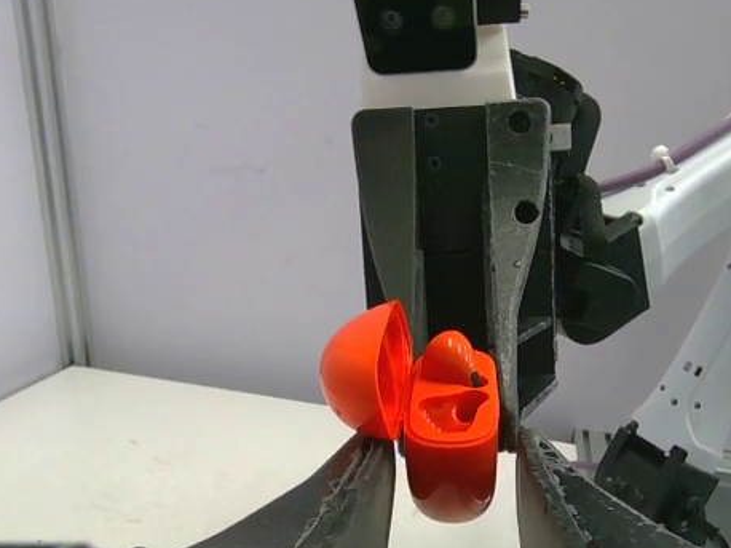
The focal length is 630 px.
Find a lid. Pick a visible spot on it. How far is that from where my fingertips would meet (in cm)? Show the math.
Where the fingertips would meet: at (452, 443), depth ≈ 14.9 cm
Lid: at (367, 357), depth ≈ 12.7 cm
Ahead = object depth − fingertip depth = 12.7 − 14.9 = -2.2 cm
Right of the fingertips ≈ -1.7 cm
Down from the fingertips ≈ -2.0 cm
Straight-line distance = √(ahead² + right² + down²) = √((-2.2)² + (-1.7)² + (-2.0)²) = 3.4 cm
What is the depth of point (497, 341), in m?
0.173
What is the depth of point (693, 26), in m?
0.654
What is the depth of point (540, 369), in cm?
22.9
